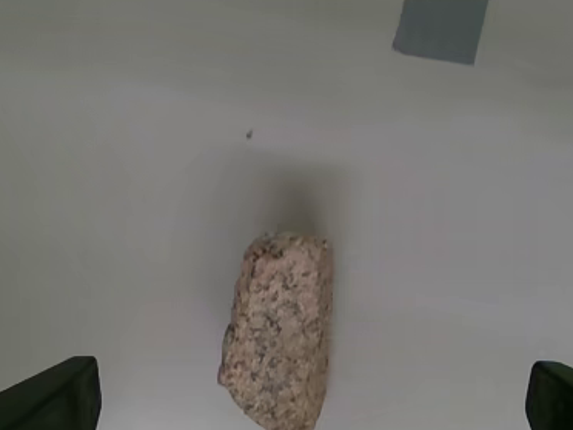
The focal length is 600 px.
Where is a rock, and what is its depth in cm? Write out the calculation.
Pixel: (274, 349)
Edge pixels: (265, 429), (293, 235)
Size in pixels = sqrt((293 - 265)**2 + (429 - 235)**2) = 196 px
Real size ~ 5.8 cm
Depth = focal length * real size / size in pixels = 600 * 5.8 / 196 = 17.8 cm
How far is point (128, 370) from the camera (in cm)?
21.0
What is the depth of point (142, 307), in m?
0.20
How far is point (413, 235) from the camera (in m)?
0.19
